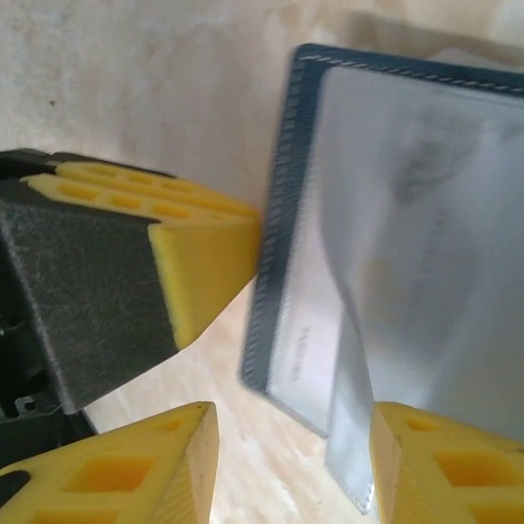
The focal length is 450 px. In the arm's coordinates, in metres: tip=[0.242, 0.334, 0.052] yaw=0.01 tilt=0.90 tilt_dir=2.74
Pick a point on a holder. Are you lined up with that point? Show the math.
Holder: pixel (464, 202)
Spot straight below the gripper: (386, 382)
Error right in the image ≈ 0.019 m
Error up in the image ≈ 0.045 m
Image right, in the arm's axes = (cos(yaw), sin(yaw)) = (cos(0.01), sin(0.01)) = (1.000, 0.010)
Image up, in the arm's axes = (-sin(yaw), cos(yaw)) = (-0.010, 1.000)
Move = error right × image right + error up × image up = 0.019 × (1.000, 0.010) + 0.045 × (-0.010, 1.000) = (0.019, 0.045) m
Target = tip + move = (0.242, 0.334) + (0.019, 0.045) = (0.261, 0.379) m
Length of the move = √(0.019² + 0.045²) = 0.049 m
Lined up (within 0.02 m)? 0.049 ≥ 0.02, so no
